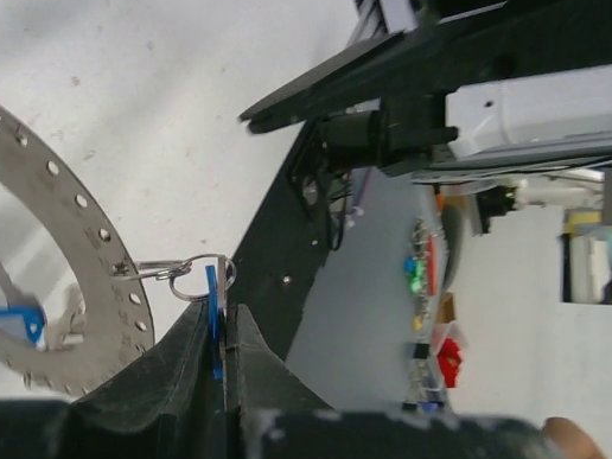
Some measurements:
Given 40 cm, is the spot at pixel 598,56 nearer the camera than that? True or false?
true

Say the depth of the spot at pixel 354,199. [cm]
Approximately 68.3 cm.

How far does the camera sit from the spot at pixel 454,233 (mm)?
1236 mm from the camera.

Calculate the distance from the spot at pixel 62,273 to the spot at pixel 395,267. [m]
It comes to 0.619 m.

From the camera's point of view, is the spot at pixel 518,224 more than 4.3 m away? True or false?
false

